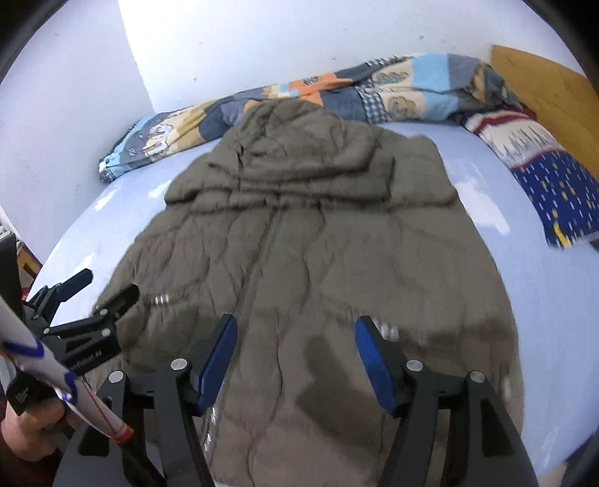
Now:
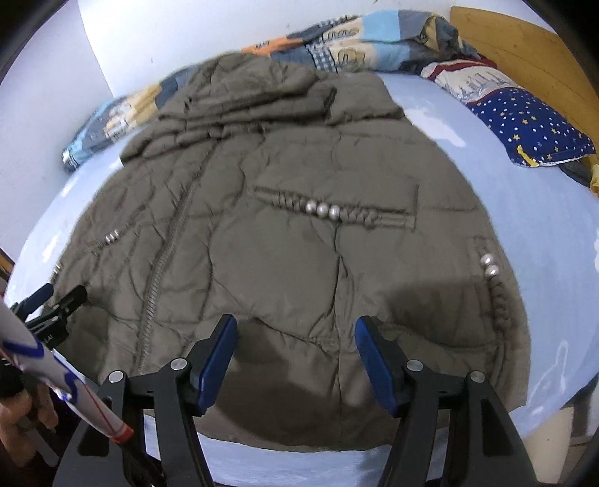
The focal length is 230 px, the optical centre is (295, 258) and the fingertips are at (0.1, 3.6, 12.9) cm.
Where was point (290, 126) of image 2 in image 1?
[350, 206]
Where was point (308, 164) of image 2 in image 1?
[372, 272]
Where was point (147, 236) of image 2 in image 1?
[207, 318]
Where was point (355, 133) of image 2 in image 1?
[415, 229]
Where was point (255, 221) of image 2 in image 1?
[323, 338]
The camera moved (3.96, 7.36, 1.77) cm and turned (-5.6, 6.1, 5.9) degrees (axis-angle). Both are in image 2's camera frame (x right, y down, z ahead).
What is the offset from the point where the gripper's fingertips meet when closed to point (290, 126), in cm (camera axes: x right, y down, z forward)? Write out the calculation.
Match in image 1: (350, 206)
Lens distortion: too large to triangulate
Depth ≈ 26.4 cm
Right of the camera ≈ -0.6 cm
Down from the camera ≈ -17.2 cm
Offset = (right, down, depth) − fingertips = (-0.6, -17.2, 26.4) − (0.1, 3.6, 12.9) = (-0.7, -20.8, 13.5) cm
Would the fingertips close on that exact spot? no
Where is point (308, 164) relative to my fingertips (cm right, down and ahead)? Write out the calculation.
Match in image 1: (372, 272)
Lens distortion: too large to triangulate
Depth ≈ 20.4 cm
Right of the camera ≈ 1.3 cm
Down from the camera ≈ -8.9 cm
Offset = (right, down, depth) − fingertips = (1.3, -8.9, 20.4) − (0.1, 3.6, 12.9) = (1.2, -12.5, 7.5) cm
Would the fingertips close on that exact spot? no
